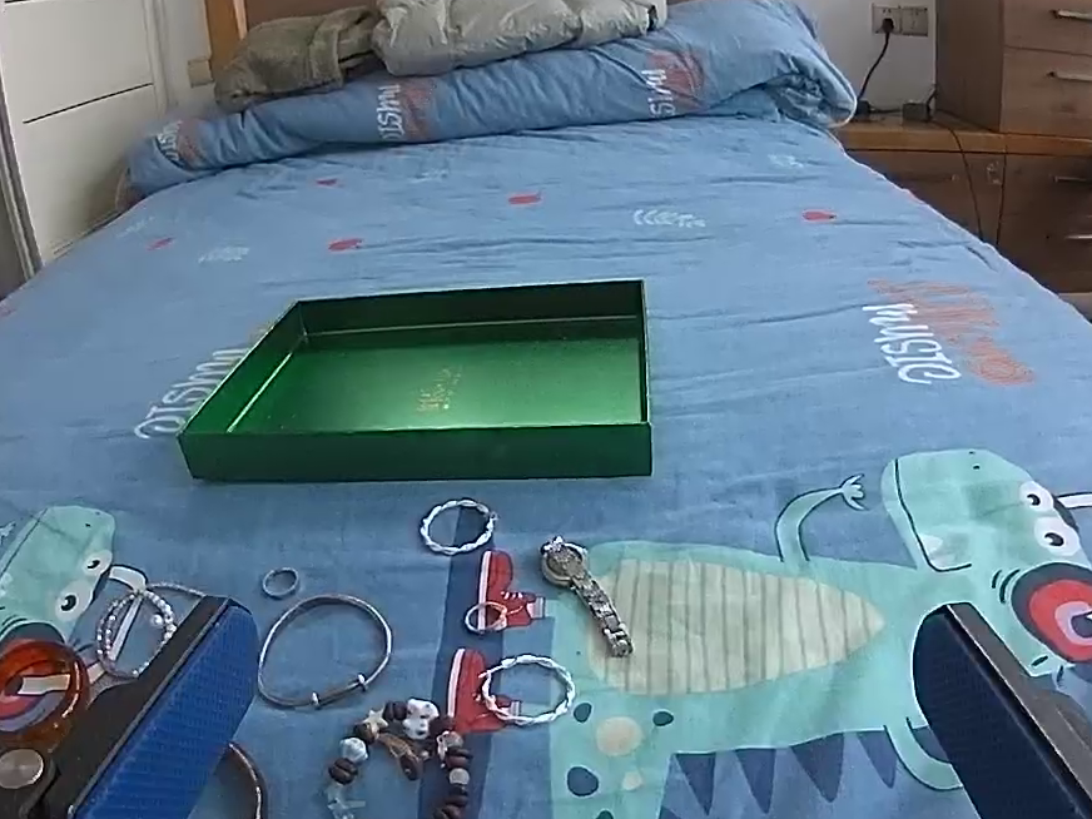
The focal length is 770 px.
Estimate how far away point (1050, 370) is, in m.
0.505
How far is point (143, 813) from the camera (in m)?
0.068
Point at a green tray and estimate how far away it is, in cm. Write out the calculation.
Location: (509, 378)
Edges: (211, 394), (646, 377)
Span in pixels = sqrt((646 - 211)^2 + (394 - 377)^2) = 435 px
True span ≈ 31.1 cm
Distance from the camera = focal length * true span / span in pixels = 770 * 31.1 / 435 = 55.1 cm
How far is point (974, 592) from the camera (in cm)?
32.7
